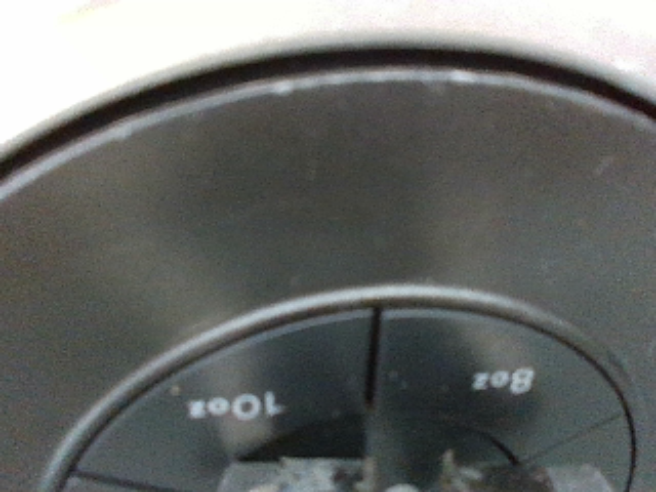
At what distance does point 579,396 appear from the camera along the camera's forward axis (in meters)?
0.066

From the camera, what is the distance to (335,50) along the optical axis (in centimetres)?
4.5

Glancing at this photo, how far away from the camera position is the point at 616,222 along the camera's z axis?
0.056 meters

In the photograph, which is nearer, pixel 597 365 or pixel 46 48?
pixel 46 48

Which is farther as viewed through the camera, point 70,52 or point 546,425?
point 546,425

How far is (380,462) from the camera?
67 mm

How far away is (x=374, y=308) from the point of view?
0.182 ft

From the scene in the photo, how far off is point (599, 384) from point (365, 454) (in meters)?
0.025

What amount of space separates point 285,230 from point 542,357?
2.9 centimetres

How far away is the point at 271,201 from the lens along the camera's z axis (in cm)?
4.9

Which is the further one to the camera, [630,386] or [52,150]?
[630,386]

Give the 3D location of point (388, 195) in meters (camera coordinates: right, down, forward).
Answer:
(0.004, -0.004, 0.050)

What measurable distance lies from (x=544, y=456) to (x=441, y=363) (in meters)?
0.020

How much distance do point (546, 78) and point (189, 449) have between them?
1.82 inches

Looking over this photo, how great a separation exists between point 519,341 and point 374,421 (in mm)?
16

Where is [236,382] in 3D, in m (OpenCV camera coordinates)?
(-0.009, 0.013, 0.057)

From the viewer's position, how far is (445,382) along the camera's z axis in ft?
0.201

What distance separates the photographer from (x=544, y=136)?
0.050 m

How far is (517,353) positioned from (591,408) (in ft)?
0.044

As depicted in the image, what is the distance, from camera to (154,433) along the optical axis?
5.9 cm

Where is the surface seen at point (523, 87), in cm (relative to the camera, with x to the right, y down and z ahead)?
(1.4, -1.2, 4.8)
